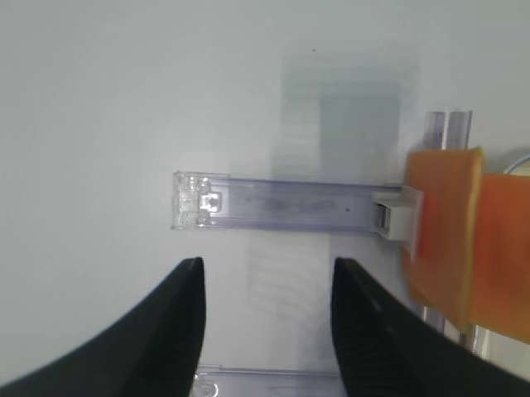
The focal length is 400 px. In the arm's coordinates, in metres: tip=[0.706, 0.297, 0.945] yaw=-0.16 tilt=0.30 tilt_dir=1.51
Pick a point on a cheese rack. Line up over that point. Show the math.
Cheese rack: pixel (281, 203)
Going straight down, the gripper lands at: (272, 202)
Error right in the image ≈ 0.007 m
Error up in the image ≈ -0.001 m
Image right, in the arm's axes = (cos(yaw), sin(yaw)) = (cos(-0.16), sin(-0.16)) = (0.987, -0.159)
Image up, in the arm's axes = (-sin(yaw), cos(yaw)) = (0.159, 0.987)
Move = error right * image right + error up * image up = 0.007 * (0.987, -0.159) + (-0.001) * (0.159, 0.987) = (0.007, -0.002) m
Target = tip + move = (0.706, 0.297) + (0.007, -0.002) = (0.713, 0.295) m
Distance to move = sqrt(0.007^2 + (-0.002)^2) = 0.007 m
Lined up before the move (within 0.02 m)? 0.007 < 0.02, so yes
